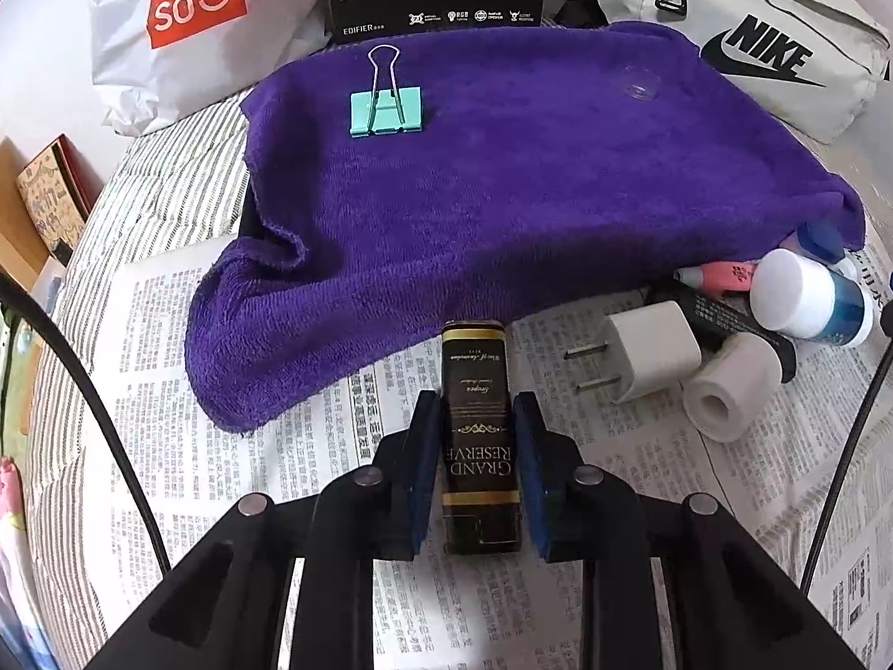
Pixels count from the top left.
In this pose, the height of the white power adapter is 1.0 inches.
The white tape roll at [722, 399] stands 1.1 inches high.
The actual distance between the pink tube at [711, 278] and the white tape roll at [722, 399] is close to 2.5 inches.
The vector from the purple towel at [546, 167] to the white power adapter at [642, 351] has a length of 4.5 inches.
